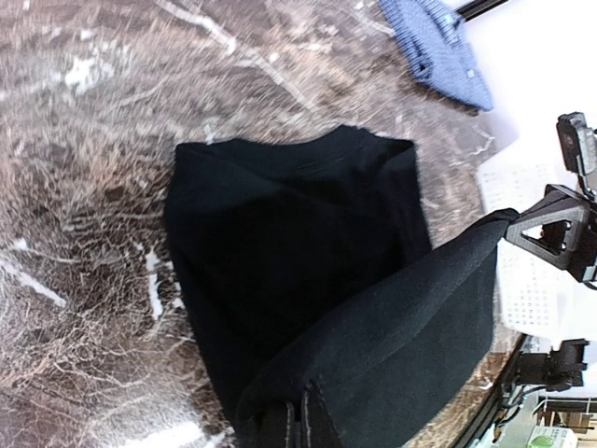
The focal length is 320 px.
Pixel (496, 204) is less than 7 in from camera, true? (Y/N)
N
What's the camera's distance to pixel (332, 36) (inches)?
About 12.1 in from the camera.
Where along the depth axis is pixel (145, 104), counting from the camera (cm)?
Pixel (145, 104) sits about 18.4 cm away.
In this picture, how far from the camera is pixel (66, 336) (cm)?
13.7 cm or so.
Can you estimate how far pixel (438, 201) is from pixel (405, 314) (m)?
0.268 m
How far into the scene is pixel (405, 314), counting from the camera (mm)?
Roughly 141 mm.
